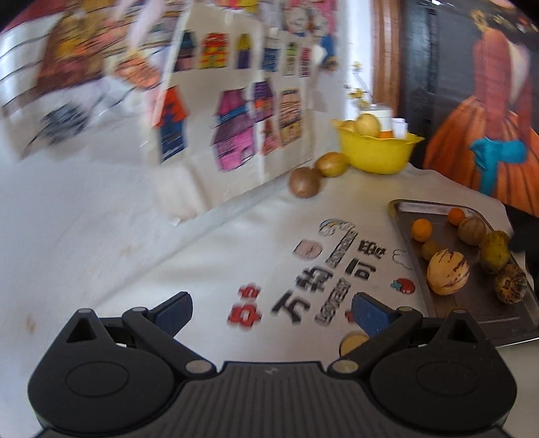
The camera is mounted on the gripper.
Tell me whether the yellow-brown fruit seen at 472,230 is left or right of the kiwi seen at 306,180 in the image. Right
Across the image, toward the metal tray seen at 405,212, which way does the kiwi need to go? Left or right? Right
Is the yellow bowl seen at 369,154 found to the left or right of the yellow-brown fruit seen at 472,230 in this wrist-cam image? Left
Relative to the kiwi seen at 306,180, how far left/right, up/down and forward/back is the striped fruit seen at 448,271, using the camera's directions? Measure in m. Right: 0.129 m; down: 0.129 m; back: 0.198 m
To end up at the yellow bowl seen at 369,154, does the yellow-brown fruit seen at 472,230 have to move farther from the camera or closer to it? Farther
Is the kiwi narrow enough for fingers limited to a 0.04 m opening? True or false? False
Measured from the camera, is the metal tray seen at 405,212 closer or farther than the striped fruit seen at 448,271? Farther
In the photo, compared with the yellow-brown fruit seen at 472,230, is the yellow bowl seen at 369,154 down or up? Up
